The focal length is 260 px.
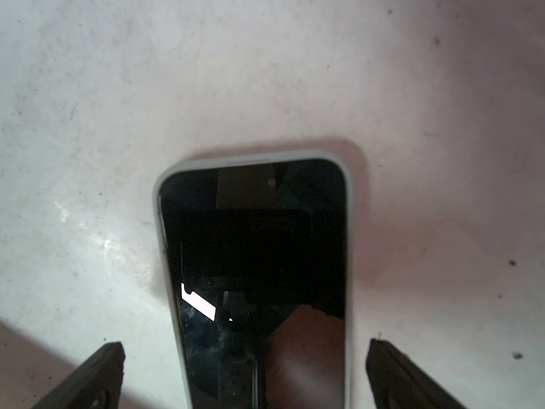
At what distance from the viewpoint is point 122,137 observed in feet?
0.306

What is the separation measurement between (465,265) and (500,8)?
0.293ft

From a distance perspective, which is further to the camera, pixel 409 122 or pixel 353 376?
pixel 353 376

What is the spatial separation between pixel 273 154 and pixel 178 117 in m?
0.037

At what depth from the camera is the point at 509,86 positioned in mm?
106

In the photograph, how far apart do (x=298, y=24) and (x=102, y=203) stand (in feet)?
0.314

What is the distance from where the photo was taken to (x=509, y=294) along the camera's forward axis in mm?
129

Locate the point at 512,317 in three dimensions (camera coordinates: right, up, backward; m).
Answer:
(0.109, -0.048, -0.133)

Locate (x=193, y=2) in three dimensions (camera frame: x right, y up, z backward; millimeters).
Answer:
(-27, 63, -86)

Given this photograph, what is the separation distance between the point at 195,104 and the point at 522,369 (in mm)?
189

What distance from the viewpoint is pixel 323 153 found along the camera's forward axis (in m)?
0.102

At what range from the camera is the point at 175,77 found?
0.091 metres

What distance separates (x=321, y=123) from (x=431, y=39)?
0.146 ft

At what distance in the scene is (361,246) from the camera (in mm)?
116

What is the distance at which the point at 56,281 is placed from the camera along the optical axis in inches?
4.07

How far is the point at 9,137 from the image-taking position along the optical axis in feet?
0.291

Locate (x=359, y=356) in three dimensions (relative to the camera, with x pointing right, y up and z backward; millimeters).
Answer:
(41, -68, -129)

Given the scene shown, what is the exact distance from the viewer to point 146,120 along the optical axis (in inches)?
3.65

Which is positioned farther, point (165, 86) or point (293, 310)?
point (293, 310)
